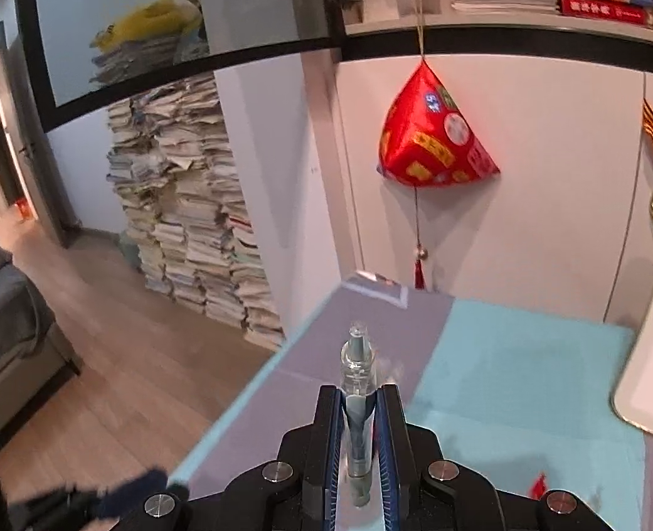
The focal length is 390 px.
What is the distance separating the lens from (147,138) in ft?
3.82

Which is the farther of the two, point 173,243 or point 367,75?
point 173,243

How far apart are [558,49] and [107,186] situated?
249.2cm

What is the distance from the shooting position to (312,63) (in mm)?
618

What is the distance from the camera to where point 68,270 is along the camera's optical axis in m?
2.27

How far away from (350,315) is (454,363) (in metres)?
0.16

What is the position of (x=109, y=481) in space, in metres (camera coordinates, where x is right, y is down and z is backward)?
(-0.654, 0.609, -0.871)

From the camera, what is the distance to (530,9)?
1.480 feet

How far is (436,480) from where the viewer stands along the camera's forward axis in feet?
0.23

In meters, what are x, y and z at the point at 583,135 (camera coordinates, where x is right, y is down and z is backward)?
(0.379, -0.205, -0.464)

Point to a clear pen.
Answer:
[357, 370]

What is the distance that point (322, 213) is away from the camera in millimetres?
762

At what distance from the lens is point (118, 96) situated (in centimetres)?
36.2

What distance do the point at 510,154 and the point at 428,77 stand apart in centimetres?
17.9

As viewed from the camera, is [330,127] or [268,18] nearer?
[268,18]

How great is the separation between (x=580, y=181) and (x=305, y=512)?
620 millimetres

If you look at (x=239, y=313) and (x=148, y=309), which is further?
(x=148, y=309)

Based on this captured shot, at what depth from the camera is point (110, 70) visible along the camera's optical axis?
13.60 inches
